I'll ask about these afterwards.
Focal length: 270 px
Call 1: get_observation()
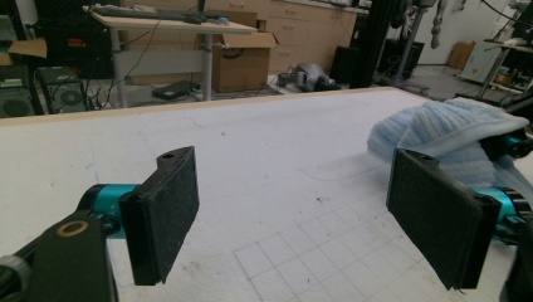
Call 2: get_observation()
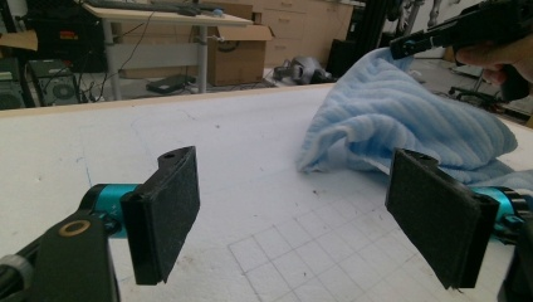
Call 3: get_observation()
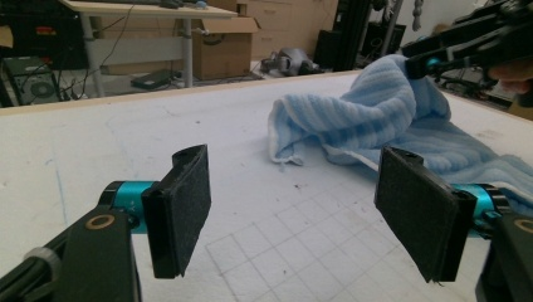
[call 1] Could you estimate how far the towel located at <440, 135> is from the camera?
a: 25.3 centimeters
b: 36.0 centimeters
a
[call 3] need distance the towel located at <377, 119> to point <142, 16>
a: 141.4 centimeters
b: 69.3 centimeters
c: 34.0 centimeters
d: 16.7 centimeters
a
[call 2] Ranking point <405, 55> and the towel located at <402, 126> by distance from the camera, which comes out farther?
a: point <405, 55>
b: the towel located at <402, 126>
a
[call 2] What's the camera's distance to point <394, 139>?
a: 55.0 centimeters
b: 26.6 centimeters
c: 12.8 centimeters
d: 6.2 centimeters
b
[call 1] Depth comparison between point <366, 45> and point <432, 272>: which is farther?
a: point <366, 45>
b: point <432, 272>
a
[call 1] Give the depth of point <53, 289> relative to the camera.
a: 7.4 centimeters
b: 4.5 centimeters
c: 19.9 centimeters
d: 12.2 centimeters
b
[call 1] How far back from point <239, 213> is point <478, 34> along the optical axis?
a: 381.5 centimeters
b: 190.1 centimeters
a
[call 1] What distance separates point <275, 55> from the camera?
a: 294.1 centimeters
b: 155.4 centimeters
a
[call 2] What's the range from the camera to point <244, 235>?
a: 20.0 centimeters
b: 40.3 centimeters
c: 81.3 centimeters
a
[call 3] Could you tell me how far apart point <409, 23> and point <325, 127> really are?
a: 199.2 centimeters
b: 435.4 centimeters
b
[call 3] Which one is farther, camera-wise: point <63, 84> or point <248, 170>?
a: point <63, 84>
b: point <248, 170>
a
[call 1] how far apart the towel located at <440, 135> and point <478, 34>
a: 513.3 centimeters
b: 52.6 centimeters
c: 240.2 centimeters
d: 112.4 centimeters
a
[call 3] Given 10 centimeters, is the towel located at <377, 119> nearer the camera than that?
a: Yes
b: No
b
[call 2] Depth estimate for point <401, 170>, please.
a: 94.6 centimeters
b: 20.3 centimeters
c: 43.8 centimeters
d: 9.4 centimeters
d
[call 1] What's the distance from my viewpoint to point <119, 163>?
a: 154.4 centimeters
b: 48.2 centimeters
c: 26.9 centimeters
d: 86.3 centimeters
c
